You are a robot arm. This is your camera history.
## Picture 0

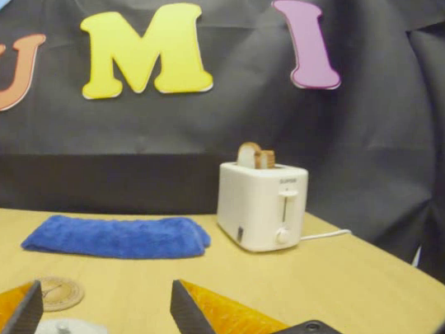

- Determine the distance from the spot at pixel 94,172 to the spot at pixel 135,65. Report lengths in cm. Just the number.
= 35
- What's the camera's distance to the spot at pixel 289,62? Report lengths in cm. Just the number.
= 64
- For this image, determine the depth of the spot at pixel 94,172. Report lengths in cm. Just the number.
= 63
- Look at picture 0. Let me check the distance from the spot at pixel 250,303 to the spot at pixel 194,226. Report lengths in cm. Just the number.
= 29
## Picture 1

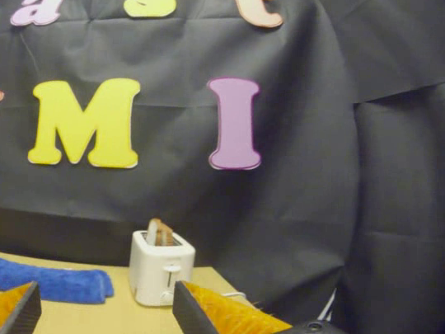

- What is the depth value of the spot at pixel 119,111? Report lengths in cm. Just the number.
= 73
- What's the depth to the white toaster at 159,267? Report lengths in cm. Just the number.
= 52
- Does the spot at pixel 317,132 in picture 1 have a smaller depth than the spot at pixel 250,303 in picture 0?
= No
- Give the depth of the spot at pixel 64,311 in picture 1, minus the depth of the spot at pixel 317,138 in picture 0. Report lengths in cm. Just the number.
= -27
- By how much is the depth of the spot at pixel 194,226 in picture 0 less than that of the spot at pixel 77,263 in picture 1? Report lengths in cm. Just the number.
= 10
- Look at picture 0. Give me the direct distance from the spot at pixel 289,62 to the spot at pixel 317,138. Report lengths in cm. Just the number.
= 23
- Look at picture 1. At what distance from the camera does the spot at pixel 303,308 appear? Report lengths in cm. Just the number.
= 74
